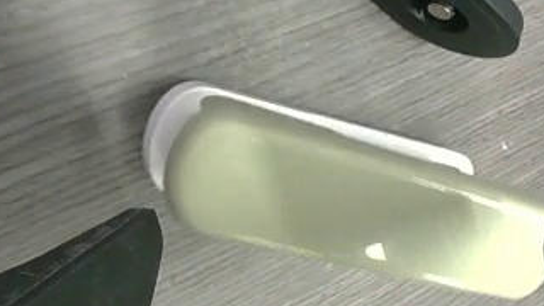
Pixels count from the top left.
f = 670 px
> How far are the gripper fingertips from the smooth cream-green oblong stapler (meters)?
0.025
